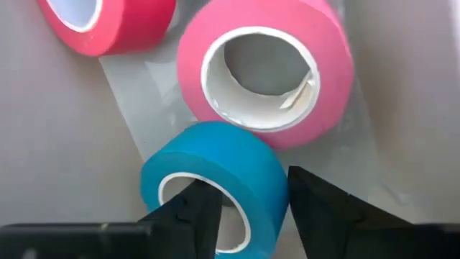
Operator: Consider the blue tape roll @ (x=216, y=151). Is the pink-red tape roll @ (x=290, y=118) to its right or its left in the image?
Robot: right
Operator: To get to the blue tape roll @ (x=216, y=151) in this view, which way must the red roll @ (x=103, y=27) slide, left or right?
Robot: right
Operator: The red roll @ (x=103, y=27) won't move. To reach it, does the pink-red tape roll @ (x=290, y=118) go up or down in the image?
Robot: up
